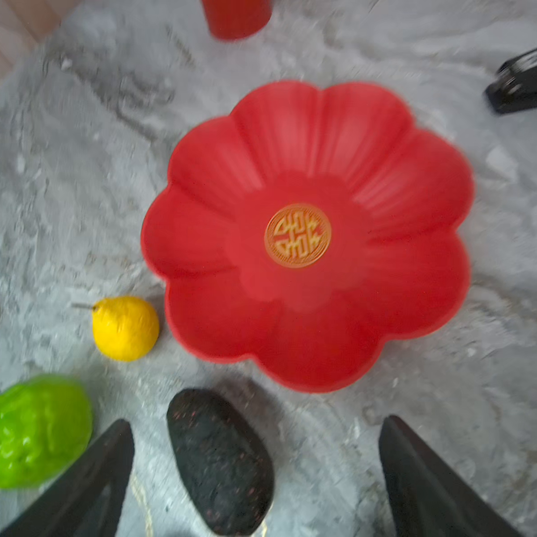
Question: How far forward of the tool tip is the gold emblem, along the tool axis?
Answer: 20.4 cm

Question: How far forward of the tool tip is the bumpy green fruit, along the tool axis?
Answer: 7.6 cm

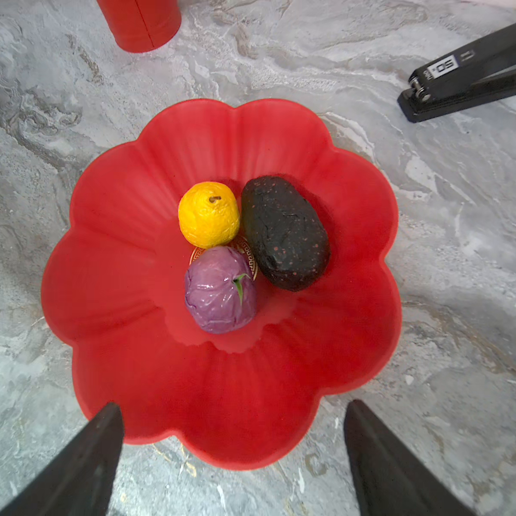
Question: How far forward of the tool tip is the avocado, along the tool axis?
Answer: 12.1 cm

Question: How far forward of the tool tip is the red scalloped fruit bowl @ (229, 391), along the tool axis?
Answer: 7.5 cm

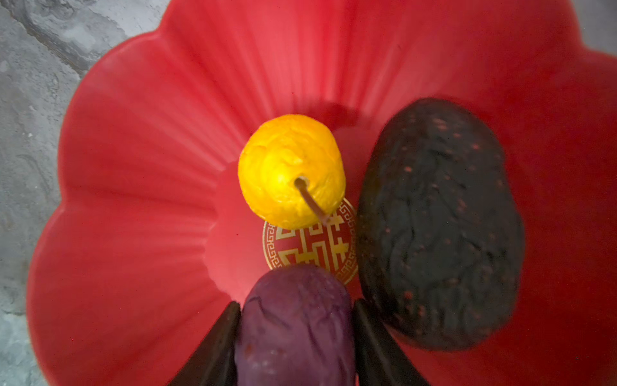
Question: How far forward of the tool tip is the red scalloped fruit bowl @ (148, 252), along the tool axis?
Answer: 3.5 cm

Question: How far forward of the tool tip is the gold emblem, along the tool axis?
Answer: 3.8 cm

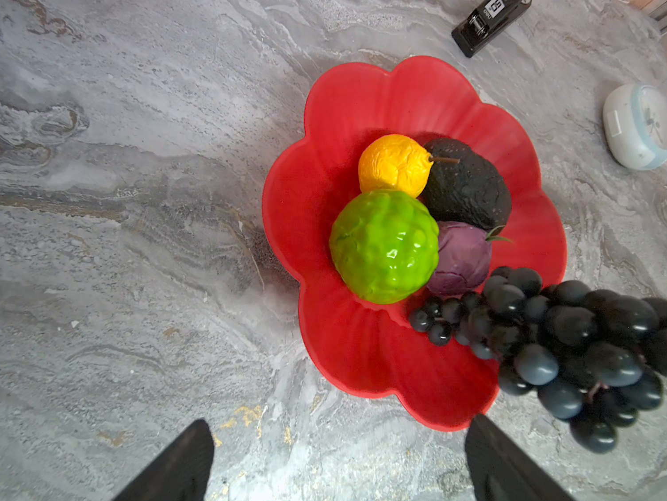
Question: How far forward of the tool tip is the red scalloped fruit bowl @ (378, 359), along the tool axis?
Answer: 9.5 cm

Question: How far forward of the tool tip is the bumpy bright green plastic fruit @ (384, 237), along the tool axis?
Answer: 10.4 cm

